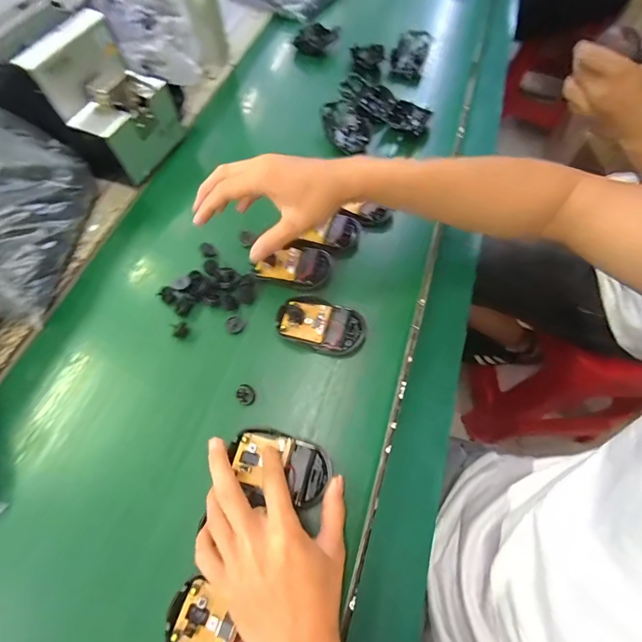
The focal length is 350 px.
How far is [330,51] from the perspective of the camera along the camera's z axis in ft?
2.069

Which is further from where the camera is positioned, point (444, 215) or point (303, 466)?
point (444, 215)

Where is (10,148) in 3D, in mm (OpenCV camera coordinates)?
(-354, -196, 399)

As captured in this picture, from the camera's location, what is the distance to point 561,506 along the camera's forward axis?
0.280 m

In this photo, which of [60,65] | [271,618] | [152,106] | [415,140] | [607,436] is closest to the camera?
[271,618]

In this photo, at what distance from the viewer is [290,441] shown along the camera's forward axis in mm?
324

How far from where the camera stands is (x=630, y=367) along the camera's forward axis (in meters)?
0.656

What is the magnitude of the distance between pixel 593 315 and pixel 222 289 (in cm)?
58.9

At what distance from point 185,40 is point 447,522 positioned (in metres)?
0.872

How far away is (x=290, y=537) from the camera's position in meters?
0.248

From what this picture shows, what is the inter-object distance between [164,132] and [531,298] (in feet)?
2.091

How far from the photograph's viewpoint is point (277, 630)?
22.5cm

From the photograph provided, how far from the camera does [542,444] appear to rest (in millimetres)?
1032

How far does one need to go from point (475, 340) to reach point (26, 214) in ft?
3.025

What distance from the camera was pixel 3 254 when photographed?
376 millimetres

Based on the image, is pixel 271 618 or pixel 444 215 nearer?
pixel 271 618

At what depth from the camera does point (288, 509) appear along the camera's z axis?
0.867 ft

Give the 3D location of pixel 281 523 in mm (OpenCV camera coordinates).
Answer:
(-29, 149, 253)

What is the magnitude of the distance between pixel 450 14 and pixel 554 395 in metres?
0.909

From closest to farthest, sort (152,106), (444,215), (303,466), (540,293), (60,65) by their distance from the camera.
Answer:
(303,466) < (444,215) < (60,65) < (152,106) < (540,293)

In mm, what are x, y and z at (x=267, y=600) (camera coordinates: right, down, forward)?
(-36, 188, 230)

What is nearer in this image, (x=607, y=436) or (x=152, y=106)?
(x=152, y=106)

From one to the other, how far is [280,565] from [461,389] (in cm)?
89.5
